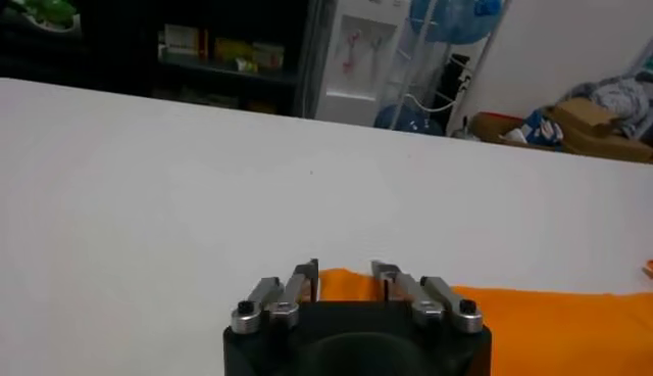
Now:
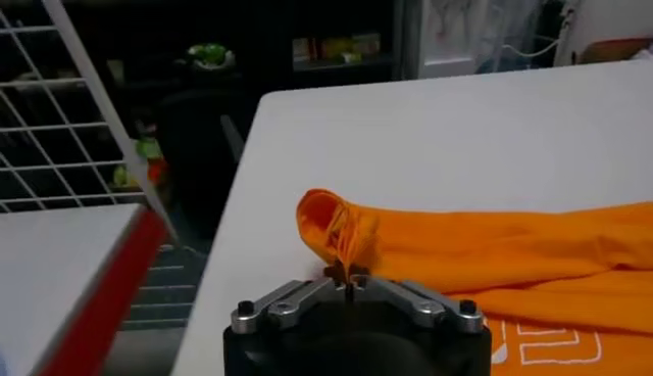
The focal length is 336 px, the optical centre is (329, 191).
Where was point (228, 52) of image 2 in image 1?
[76, 15]
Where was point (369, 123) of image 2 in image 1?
[142, 179]
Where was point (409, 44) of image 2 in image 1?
[313, 68]
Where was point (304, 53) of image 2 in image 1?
[191, 46]
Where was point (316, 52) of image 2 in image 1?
[207, 49]
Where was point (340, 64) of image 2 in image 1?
[231, 70]
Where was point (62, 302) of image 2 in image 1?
out of view
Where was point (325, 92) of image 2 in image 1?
[108, 101]
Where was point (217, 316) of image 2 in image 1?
out of view
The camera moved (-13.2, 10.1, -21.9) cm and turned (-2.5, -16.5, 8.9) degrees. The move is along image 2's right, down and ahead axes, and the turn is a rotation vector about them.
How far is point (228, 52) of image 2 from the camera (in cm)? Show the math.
In image 1: (76, 15)
Lens distortion: small
Without the rotation = (76, 15) rotated by (2.5, 16.5, -8.9) degrees = (180, 55)
Shift in x = 180 - 228 = -48 px
Pixels from centre = 180 - 329 = -149 px
Depth = (focal length × move right - pixels from centre × move ahead) / shift = (336 × (-13.2) - (-149) × (-21.9)) / (-48) = (-4435.2 - 3263.1) / (-48) = -7698.3 / (-48) = 160.4 cm
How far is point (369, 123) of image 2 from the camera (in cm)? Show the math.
In image 1: (142, 179)
Lens distortion: small
Without the rotation = (142, 179) rotated by (2.5, 16.5, -8.9) degrees = (253, 185)
Shift in x = 253 - 369 = -116 px
Pixels from centre = 253 - 329 = -76 px
Depth = (focal length × move right - pixels from centre × move ahead) / shift = (336 × (-13.2) - (-76) × (-21.9)) / (-116) = (-4435.2 - 1664.4) / (-116) = -6099.6 / (-116) = 52.6 cm
